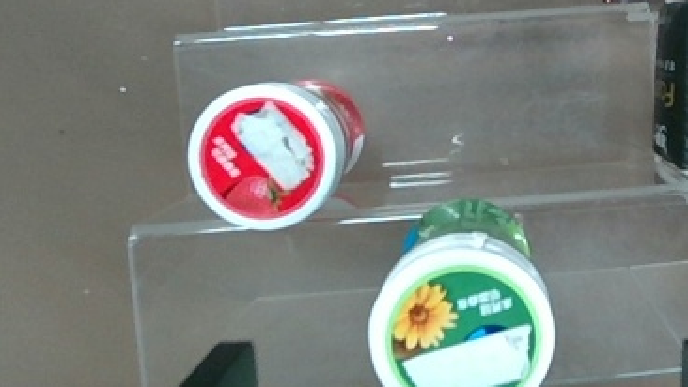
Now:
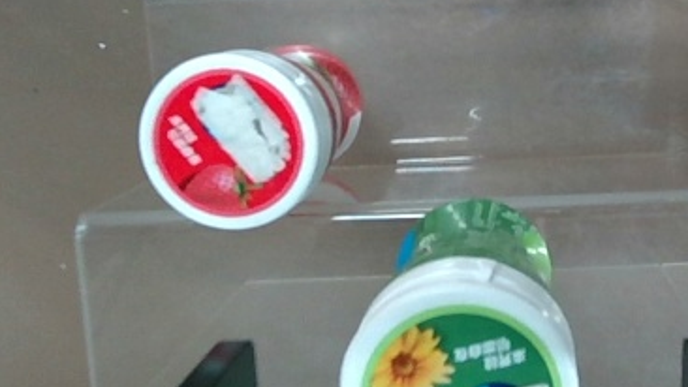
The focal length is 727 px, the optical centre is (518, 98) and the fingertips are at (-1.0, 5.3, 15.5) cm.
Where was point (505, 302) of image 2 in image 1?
[495, 262]
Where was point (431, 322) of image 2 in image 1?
[438, 279]
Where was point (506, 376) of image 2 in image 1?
[498, 319]
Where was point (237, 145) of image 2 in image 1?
[270, 159]
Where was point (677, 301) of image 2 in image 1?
[636, 280]
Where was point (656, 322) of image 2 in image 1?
[620, 299]
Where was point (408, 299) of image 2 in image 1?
[419, 263]
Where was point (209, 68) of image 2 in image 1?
[245, 97]
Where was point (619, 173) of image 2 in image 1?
[585, 179]
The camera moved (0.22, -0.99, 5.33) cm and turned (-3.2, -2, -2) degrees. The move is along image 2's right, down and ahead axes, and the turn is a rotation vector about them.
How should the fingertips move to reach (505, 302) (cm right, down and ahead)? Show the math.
In image 1: (495, 262)
Lens distortion: small
With the camera's turn undone = (495, 262) rotated by (3.2, 2, 2) degrees = (516, 219)
Shift in y = 219 − 302 = -83 px
Pixels from centre = 219 − 98 = 121 px
Depth = (focal length × move down − pixels from centre × move ahead) / shift = (727 × (-0.99) − 121 × 5.33) / (-83) = (-719.73 − 644.93) / (-83) = -1364.66 / (-83) = 16.4 cm
Right of the camera = (x − centre x) × depth / focal length = (505 − 518) × 16.4 / 727 = -0.3 cm
Down from the camera = (y − centre y) × depth / focal length = (302 − 98) × 16.4 / 727 = 4.6 cm
Offset = (right, down, depth) − fingertips = (-0.3, 4.6, 16.4) − (-1.0, 5.3, 15.5) = (0.7, -0.7, 0.9) cm
Would closing now pinch that exact spot? maybe
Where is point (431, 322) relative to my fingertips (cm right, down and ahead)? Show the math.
In image 1: (438, 279)
Lens distortion: small
With the camera's turn undone = (438, 279) rotated by (3.2, 2, 2) degrees = (459, 234)
Shift in y = 234 − 322 = -88 px
Pixels from centre = 234 − 98 = 136 px
Depth = (focal length × move down − pixels from centre × move ahead) / shift = (727 × (-0.99) − 136 × 5.33) / (-88) = (-719.73 − 724.88) / (-88) = -1444.61 / (-88) = 16.4 cm
Right of the camera = (x − centre x) × depth / focal length = (431 − 518) × 16.4 / 727 = -2.0 cm
Down from the camera = (y − centre y) × depth / focal length = (322 − 98) × 16.4 / 727 = 5.1 cm
Offset = (right, down, depth) − fingertips = (-2.0, 5.1, 16.4) − (-1.0, 5.3, 15.5) = (-1.0, -0.2, 0.9) cm
Would closing now pinch that exact spot? maybe
